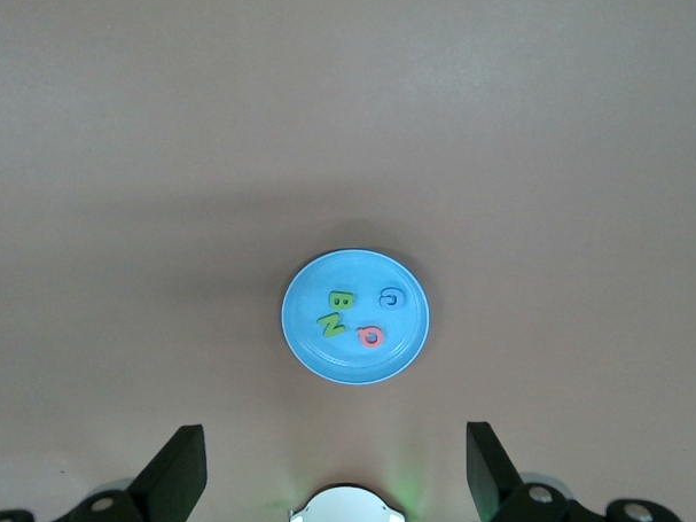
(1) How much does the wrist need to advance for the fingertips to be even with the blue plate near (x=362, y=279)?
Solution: Around 435 mm to go.
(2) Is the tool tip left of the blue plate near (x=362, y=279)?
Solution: Yes.
